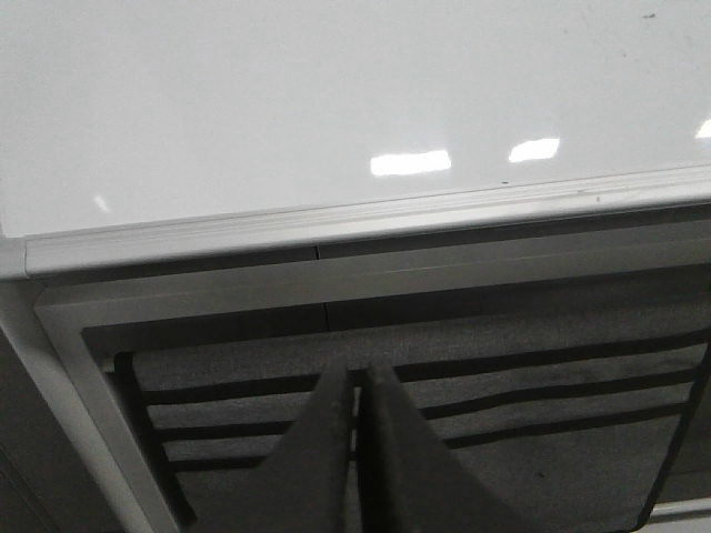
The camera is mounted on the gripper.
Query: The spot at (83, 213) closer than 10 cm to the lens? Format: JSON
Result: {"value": false}
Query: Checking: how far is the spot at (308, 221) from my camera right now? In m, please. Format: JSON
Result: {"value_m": 0.268}
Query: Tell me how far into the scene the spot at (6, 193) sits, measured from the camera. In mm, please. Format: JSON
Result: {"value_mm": 266}
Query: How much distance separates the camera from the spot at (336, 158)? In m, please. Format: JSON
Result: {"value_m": 0.268}
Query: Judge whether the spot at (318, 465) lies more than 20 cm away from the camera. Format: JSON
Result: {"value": false}
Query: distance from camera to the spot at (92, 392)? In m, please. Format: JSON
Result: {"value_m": 0.362}
